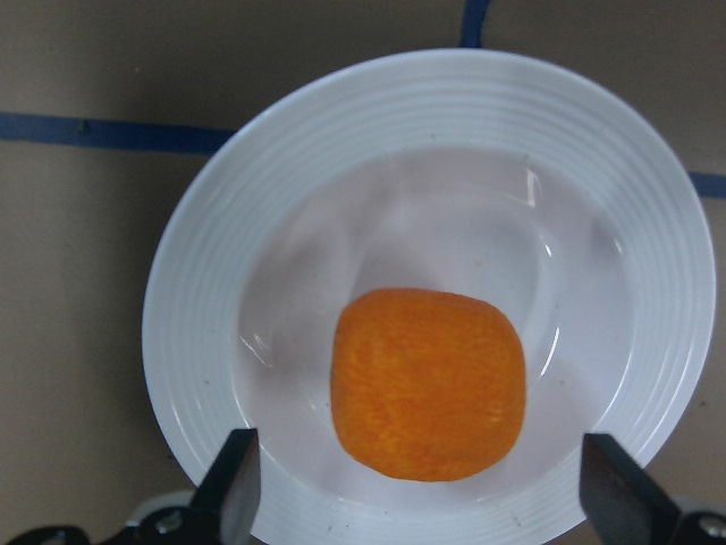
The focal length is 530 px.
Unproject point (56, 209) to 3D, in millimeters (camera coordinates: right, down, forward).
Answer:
(-122, -26, 206)

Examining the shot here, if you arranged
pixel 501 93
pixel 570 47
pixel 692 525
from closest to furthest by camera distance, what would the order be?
pixel 692 525, pixel 501 93, pixel 570 47

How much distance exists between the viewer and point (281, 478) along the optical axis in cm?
22.9

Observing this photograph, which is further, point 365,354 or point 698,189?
point 698,189

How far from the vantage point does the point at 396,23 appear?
0.637 ft

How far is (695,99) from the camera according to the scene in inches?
8.49

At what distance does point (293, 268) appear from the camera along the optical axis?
0.203 metres

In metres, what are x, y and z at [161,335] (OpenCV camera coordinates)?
(-0.075, 0.022, 0.193)

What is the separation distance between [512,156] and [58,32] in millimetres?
166

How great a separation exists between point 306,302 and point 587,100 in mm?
128

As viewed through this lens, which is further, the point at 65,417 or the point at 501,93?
the point at 65,417

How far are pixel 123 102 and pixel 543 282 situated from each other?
18.3 centimetres

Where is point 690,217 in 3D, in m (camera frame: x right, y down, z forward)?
(0.122, -0.022, 0.197)

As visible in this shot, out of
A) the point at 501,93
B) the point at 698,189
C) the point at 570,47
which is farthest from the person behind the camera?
the point at 698,189

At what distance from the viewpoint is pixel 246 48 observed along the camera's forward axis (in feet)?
0.631

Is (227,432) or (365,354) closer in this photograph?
(365,354)

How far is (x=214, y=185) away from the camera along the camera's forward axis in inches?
6.94

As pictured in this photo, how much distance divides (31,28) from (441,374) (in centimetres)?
18.6

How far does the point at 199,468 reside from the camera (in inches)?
8.45

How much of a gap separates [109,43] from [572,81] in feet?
0.529

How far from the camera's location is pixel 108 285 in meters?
0.219

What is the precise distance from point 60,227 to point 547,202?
0.626 ft

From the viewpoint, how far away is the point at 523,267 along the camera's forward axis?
224 mm
